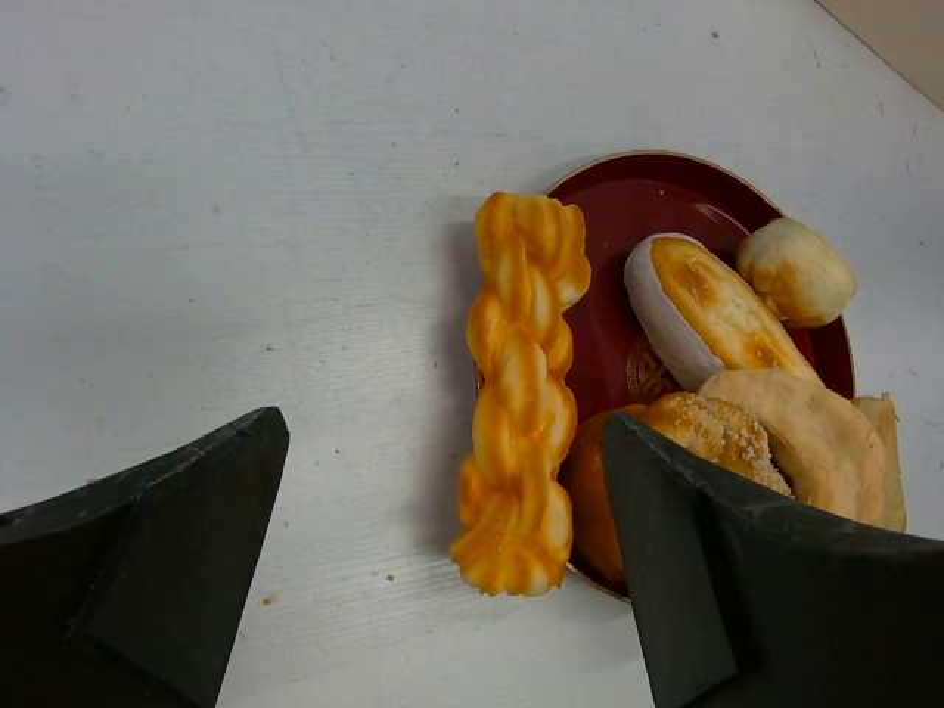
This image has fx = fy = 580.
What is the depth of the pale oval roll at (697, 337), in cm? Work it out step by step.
True span ≈ 7.3 cm
Endpoints: (664, 362), (756, 295)
Span in pixels = √((756 − 664)² + (362 − 295)²) = 114 px
Depth = focal length × true span ÷ span in pixels = 580 × 7.3 ÷ 114 = 37.1 cm
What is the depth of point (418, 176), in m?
0.359
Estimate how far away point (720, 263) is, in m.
0.372
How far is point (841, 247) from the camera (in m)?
0.480
